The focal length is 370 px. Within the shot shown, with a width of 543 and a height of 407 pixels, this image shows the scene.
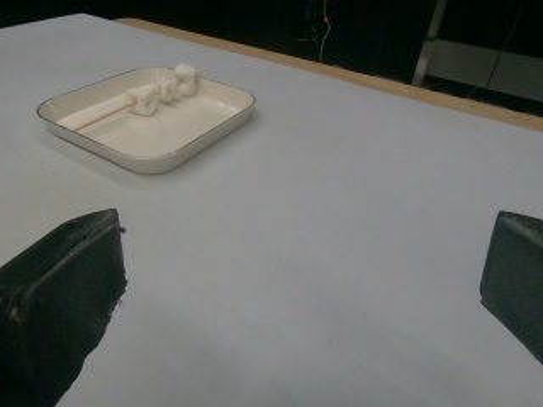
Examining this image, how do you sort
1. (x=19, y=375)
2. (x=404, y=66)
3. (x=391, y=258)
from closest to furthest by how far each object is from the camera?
1. (x=19, y=375)
2. (x=391, y=258)
3. (x=404, y=66)

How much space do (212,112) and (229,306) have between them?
8.63 inches

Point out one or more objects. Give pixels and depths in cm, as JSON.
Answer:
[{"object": "cream square tray", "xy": [185, 148], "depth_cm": 27.3}, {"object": "thin wooden skewer", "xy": [106, 116], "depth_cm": 33.7}]

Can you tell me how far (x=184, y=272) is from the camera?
0.674 ft

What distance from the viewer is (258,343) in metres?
0.176

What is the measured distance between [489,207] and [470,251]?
5.5 centimetres

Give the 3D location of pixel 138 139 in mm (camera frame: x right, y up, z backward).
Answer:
(-113, 54, -309)

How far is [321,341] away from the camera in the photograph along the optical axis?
0.178 m

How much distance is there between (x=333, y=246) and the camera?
22.8 centimetres

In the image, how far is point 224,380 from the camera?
0.161 meters

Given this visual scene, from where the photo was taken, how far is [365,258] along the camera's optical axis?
0.728 feet

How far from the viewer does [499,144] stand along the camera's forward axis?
34.0 centimetres

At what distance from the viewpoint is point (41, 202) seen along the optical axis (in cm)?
24.2

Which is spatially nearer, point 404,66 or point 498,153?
point 498,153

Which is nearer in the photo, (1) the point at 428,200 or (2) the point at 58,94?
(1) the point at 428,200

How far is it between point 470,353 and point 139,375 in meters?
0.155

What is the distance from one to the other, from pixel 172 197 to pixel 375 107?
243 millimetres

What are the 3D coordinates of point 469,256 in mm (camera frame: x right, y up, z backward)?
(121, -33, -228)
